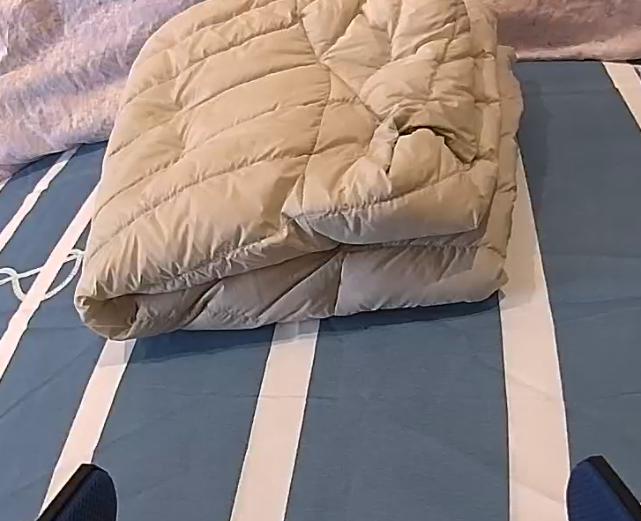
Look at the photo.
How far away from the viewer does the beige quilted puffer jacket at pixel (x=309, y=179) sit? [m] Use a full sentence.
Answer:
Seen from the camera, the beige quilted puffer jacket at pixel (x=309, y=179) lies at a depth of 0.279 m.
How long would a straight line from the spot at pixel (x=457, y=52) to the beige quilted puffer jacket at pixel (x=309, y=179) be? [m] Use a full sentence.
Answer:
The distance from the spot at pixel (x=457, y=52) to the beige quilted puffer jacket at pixel (x=309, y=179) is 0.140 m.
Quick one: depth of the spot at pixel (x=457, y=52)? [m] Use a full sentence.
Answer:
In camera coordinates, the spot at pixel (x=457, y=52) has a depth of 0.327 m.
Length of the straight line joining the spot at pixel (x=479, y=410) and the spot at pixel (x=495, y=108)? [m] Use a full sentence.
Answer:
The straight-line distance between the spot at pixel (x=479, y=410) and the spot at pixel (x=495, y=108) is 0.187 m.
